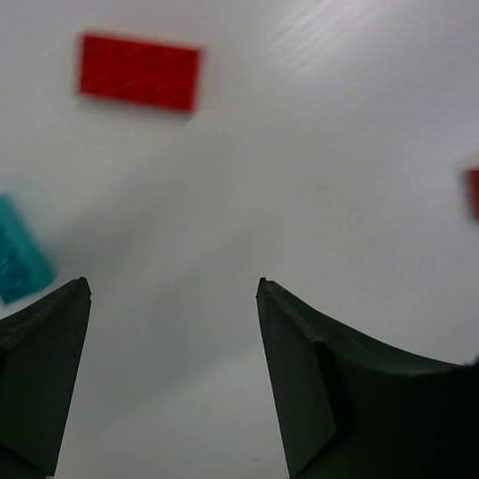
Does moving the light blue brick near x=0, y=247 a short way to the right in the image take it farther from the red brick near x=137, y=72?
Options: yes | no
no

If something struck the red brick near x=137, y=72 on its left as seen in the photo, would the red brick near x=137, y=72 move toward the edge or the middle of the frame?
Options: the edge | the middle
the middle

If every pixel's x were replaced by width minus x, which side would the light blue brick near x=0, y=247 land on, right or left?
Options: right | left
right

